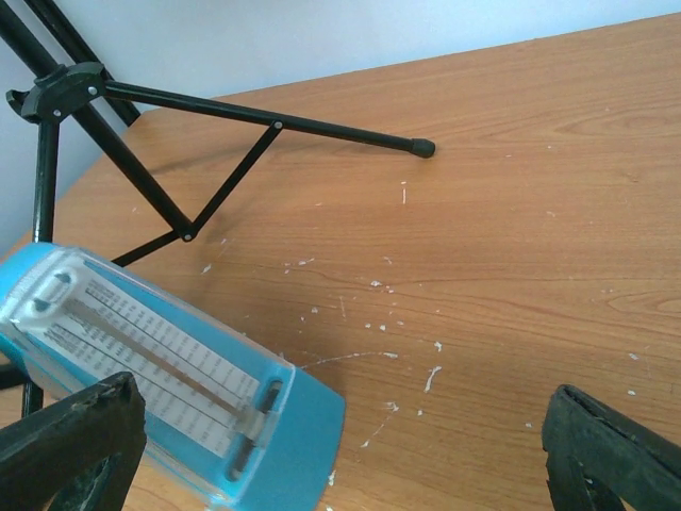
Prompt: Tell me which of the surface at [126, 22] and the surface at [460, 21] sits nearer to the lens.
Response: the surface at [460, 21]

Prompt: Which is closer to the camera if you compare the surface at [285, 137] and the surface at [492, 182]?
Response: the surface at [492, 182]

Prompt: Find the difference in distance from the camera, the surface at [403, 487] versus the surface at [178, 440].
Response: 5 cm

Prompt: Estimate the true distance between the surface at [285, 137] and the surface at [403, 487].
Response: 45 cm

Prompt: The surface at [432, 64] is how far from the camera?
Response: 56 cm

